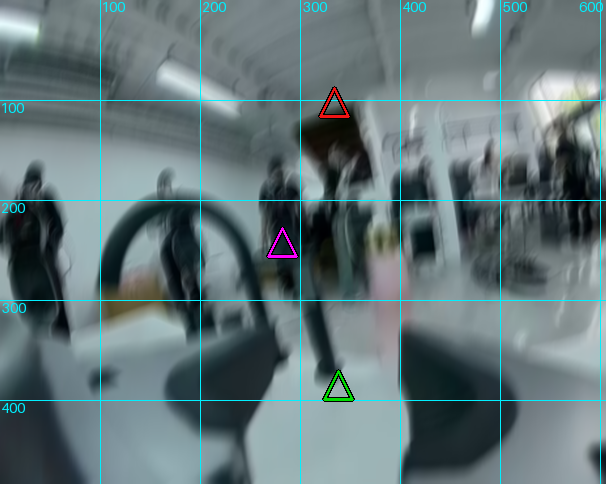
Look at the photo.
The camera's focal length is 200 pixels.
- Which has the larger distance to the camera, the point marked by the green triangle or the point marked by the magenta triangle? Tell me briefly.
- My answer is the point marked by the magenta triangle.
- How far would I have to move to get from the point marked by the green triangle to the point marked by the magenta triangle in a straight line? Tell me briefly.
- It's about 6.8 feet.
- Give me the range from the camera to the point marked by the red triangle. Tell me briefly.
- Estimated at 8.6 feet.
